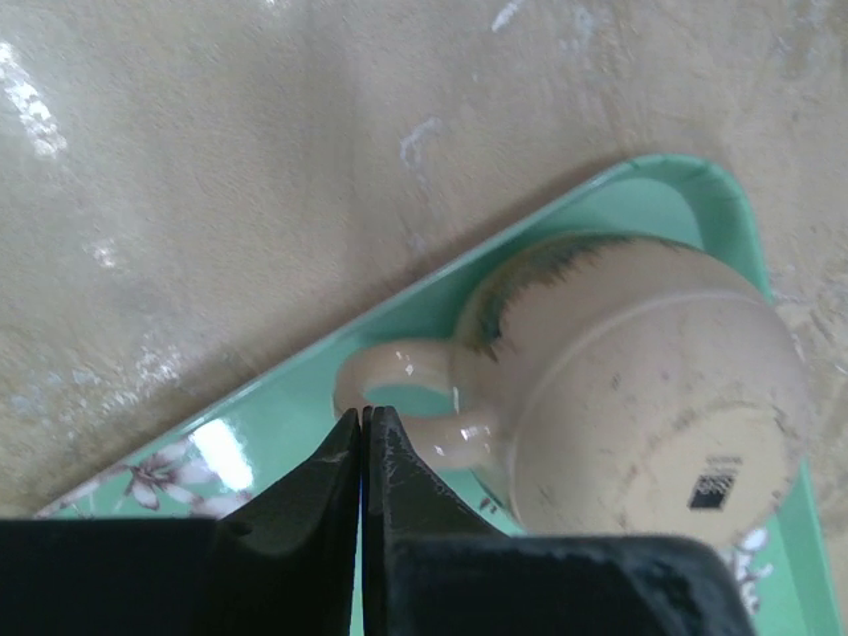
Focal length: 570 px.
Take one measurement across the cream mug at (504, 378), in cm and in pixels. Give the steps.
True span ≈ 12.6 cm
Edge pixels: (340, 367), (807, 401)
Apparent span = sqrt((807 - 340)^2 + (401 - 367)^2) = 468 px
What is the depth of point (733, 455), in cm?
13.8
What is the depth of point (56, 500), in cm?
20.6
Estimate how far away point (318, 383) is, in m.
0.208
